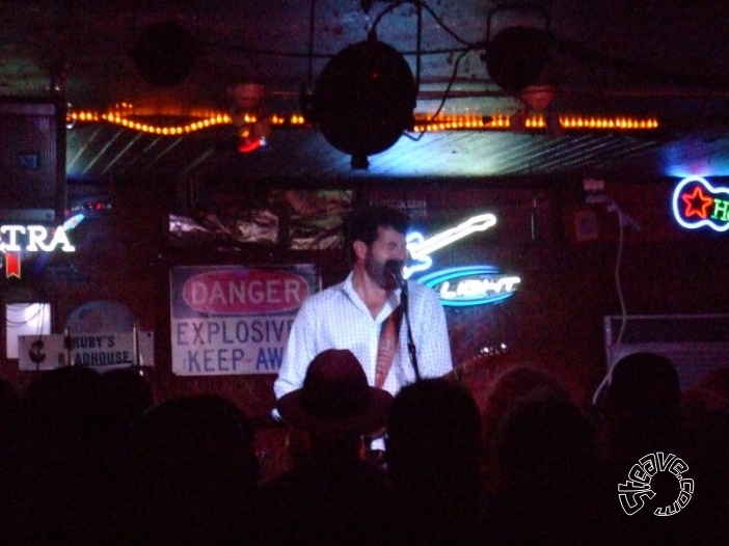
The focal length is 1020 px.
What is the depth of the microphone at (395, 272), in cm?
509.6
